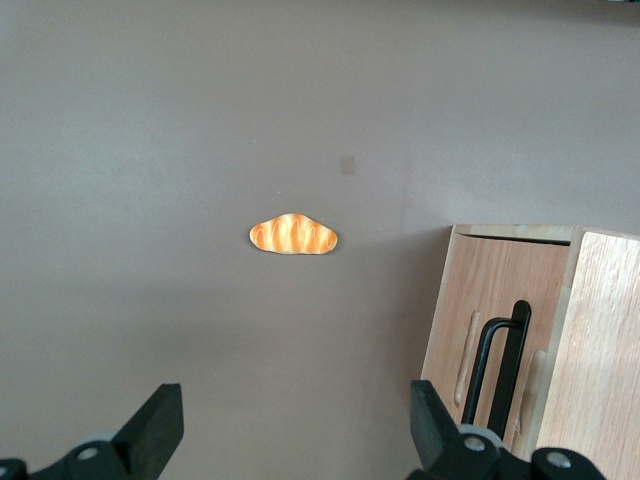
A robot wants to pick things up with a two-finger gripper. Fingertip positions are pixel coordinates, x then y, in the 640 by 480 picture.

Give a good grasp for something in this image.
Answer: [[294, 207], [294, 258]]

